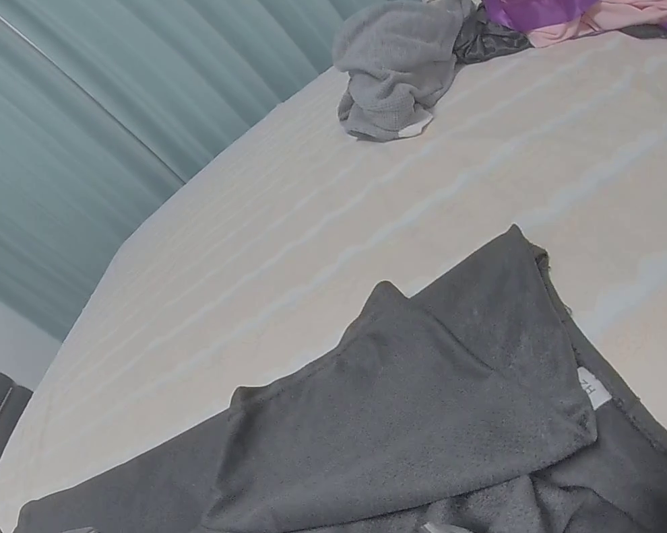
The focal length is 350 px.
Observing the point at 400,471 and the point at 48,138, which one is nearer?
the point at 400,471

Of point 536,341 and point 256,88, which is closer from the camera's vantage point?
point 536,341

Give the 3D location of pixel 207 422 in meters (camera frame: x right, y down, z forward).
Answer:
(-0.085, 0.106, 0.212)

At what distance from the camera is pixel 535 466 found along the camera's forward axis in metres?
0.10

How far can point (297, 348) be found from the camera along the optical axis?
0.24 meters

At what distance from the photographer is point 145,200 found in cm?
160.4

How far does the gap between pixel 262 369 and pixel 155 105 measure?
5.116 ft

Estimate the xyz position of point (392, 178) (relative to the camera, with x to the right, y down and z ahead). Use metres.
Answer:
(0.055, -0.082, 0.334)

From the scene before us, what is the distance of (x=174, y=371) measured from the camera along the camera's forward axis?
312mm

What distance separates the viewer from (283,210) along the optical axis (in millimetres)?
433

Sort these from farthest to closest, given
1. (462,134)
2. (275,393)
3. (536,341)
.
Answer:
(462,134)
(275,393)
(536,341)

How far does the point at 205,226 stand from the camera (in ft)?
2.02

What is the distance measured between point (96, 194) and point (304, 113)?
1.32m

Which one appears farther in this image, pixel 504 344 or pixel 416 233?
pixel 416 233

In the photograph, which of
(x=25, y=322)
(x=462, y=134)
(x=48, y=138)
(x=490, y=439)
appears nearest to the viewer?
(x=490, y=439)

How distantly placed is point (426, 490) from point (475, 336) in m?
0.08

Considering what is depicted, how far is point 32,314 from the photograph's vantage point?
1848 millimetres

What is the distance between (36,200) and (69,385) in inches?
60.86

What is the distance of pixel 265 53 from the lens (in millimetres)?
1363

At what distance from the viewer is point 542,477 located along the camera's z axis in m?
0.10

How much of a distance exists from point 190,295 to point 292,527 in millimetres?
353

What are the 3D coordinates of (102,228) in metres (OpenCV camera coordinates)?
(-1.203, -0.264, 1.637)

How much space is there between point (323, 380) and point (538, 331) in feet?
0.36
